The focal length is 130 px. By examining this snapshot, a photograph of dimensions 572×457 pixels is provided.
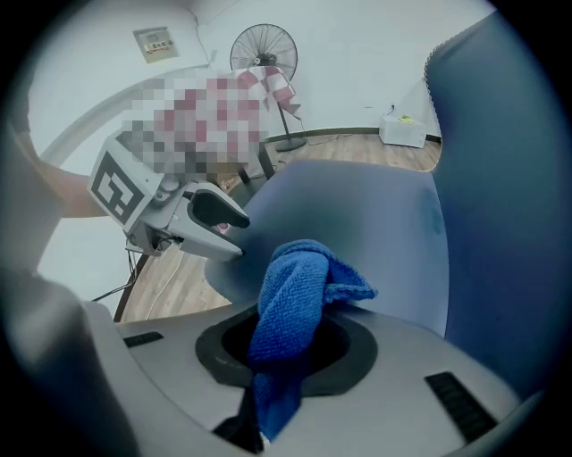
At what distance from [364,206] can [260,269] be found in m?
0.199

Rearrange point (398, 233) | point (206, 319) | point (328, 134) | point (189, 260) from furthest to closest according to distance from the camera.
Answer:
point (328, 134) → point (189, 260) → point (398, 233) → point (206, 319)

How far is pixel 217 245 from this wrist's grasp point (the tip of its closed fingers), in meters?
0.082

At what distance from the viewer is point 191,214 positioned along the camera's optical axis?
0.421 feet

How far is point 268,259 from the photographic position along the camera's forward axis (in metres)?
0.201

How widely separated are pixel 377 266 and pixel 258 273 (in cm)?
16.3

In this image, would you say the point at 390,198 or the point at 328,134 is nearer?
the point at 390,198

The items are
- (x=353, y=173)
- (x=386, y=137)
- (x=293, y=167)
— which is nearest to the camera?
(x=353, y=173)

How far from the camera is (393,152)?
3.329 ft

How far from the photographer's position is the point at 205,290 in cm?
69.3

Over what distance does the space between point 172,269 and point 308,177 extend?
1233mm

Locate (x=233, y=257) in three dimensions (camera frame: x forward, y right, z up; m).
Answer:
(0.152, -0.066, -0.034)

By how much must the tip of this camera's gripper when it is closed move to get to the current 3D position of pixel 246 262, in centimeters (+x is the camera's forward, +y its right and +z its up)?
(9.9, -6.1, -0.2)

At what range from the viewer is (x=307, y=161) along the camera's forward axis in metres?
0.356

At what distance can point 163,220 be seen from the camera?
4.07 inches

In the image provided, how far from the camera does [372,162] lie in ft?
3.218

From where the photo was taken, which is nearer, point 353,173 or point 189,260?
point 353,173

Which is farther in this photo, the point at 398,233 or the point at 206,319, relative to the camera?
the point at 398,233

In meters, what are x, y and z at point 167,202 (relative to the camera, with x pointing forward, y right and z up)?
(0.116, -0.133, 0.029)

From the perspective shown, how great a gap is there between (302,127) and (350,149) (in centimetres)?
86.7

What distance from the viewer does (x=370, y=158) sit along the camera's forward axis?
3.359 feet

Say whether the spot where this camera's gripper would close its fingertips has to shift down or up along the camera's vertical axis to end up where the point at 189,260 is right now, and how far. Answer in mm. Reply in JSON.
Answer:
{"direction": "down", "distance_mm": 188}

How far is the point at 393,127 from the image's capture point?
0.955 m

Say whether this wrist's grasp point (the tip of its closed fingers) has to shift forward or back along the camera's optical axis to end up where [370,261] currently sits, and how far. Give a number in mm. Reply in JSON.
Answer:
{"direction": "forward", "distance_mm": 52}

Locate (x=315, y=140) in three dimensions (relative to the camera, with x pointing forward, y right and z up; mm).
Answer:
(1539, 345, 1136)

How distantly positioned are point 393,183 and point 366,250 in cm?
17.0

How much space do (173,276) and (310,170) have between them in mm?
1183
